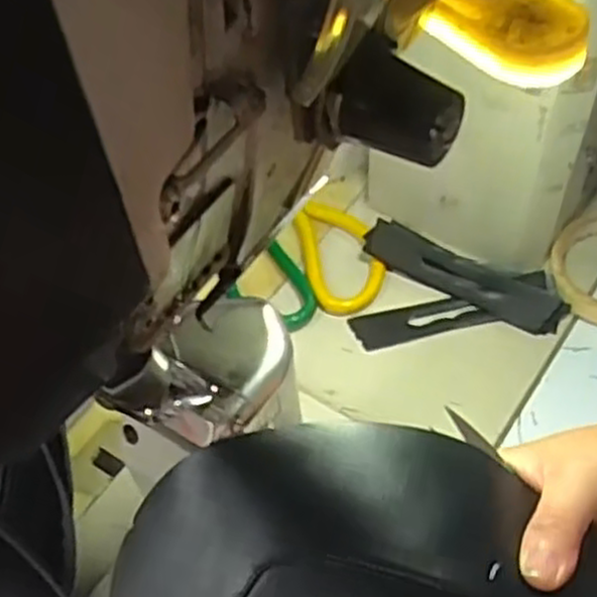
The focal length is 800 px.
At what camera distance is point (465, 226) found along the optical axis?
526 mm

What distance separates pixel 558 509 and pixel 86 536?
10.29 inches

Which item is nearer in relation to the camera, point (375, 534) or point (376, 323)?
point (375, 534)

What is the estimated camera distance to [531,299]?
51.1 centimetres

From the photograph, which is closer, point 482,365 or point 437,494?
point 437,494

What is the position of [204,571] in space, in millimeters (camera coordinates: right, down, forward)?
(-33, 97, 278)

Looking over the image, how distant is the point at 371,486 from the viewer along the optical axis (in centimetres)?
28.3

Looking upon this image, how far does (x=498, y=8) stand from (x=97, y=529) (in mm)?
329

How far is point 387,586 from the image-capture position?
272mm

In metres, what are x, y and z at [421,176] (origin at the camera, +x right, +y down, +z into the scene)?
(0.080, -0.077, 0.526)

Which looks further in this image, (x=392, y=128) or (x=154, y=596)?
(x=154, y=596)

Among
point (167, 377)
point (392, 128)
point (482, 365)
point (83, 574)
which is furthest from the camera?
point (482, 365)

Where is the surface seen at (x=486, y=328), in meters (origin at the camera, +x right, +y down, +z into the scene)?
(0.122, 0.020, 0.512)

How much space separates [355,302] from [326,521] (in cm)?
25.4

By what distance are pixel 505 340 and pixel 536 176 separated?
10.4cm

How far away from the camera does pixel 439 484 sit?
0.292 m

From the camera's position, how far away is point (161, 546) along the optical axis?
283 millimetres

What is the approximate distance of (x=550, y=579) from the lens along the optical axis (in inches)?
10.59

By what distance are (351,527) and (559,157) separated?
0.900ft

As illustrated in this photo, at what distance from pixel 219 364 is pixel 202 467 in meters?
0.038

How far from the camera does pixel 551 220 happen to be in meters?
0.509

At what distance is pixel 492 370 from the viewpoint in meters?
0.499

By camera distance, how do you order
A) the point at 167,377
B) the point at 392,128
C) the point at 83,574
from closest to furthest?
the point at 392,128, the point at 167,377, the point at 83,574
